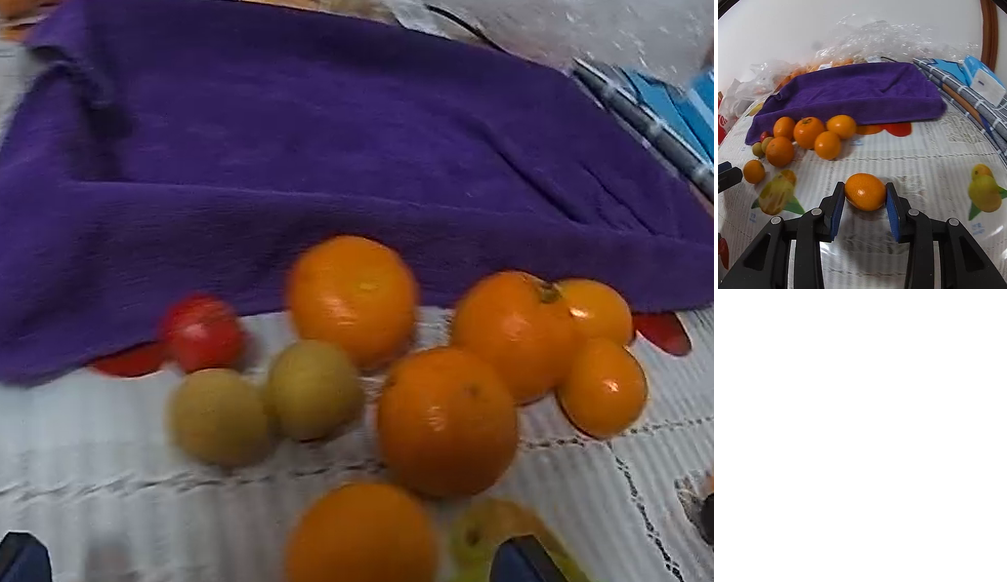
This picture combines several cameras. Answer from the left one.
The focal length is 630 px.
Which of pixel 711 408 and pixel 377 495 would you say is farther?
pixel 711 408

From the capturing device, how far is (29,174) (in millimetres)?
165

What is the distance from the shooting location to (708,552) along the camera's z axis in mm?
186

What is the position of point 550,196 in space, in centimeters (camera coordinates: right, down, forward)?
(10.2, -5.1, 32.2)

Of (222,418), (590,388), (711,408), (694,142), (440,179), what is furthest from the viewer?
(694,142)

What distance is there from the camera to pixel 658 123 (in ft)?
1.26

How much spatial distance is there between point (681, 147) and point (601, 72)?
0.08 metres

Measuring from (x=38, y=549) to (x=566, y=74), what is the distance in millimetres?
446

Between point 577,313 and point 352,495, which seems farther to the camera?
point 577,313

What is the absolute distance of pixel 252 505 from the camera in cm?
15.1

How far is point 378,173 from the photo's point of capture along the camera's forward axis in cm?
28.6

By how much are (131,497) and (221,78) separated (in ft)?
0.80

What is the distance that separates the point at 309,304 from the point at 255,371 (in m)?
0.03

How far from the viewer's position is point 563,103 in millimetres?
407

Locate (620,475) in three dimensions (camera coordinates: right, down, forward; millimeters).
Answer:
(94, 61, 201)

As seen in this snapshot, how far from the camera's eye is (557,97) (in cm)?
40.8

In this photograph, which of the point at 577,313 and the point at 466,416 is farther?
the point at 577,313

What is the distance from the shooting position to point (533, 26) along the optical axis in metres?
0.51

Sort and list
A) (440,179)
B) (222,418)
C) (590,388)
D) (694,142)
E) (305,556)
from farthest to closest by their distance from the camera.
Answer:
(694,142) → (440,179) → (590,388) → (222,418) → (305,556)

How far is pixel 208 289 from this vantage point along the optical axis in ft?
0.60

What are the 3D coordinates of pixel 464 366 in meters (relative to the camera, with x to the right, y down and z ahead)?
(0.029, 0.020, 0.168)

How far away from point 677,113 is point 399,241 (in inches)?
16.43

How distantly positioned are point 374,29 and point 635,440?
279 millimetres
